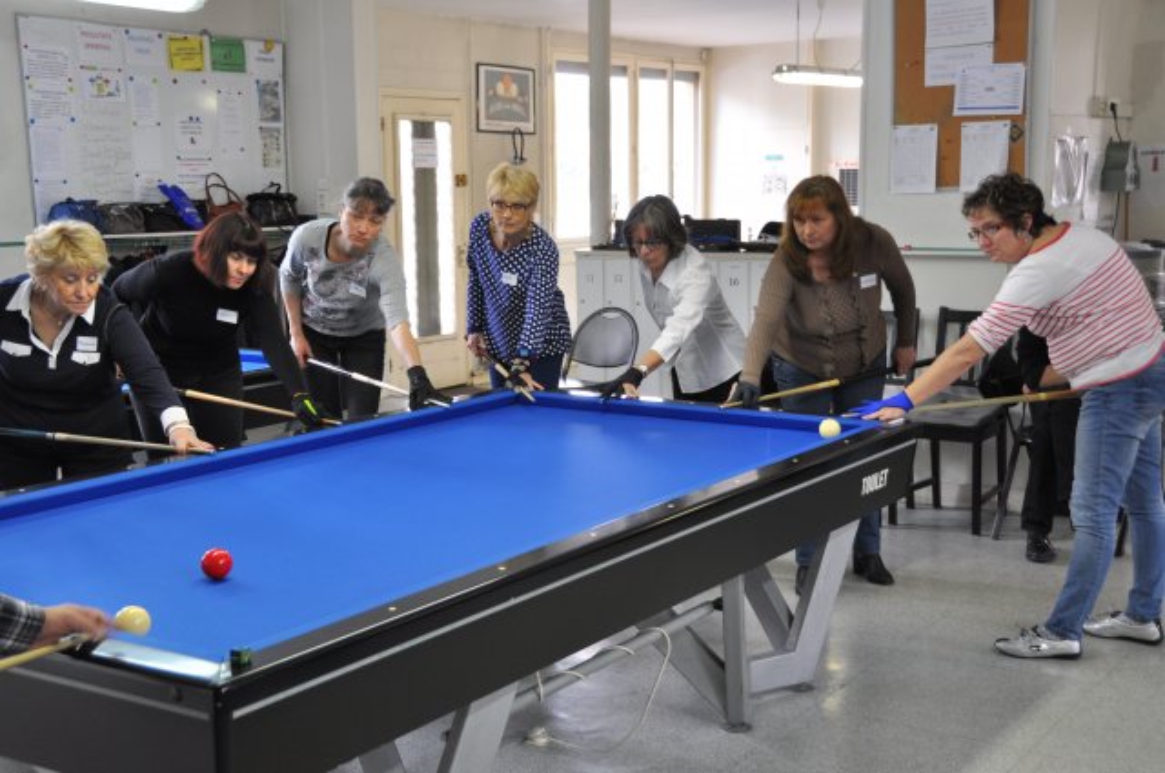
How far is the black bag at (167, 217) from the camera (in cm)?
652.7
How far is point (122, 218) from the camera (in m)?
6.344
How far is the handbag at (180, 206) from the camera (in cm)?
662.9
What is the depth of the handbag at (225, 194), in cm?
693.4
